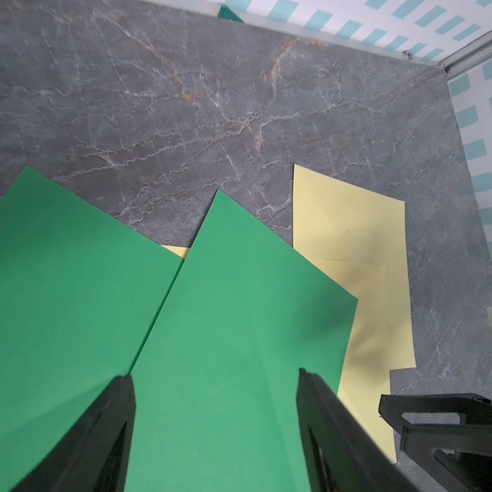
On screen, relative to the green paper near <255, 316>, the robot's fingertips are lower.
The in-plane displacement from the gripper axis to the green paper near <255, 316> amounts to 0.04 metres to the right and 0.07 metres down.
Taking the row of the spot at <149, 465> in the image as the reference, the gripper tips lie above it.
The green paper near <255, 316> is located 0.14 metres from the end effector's fingertips.
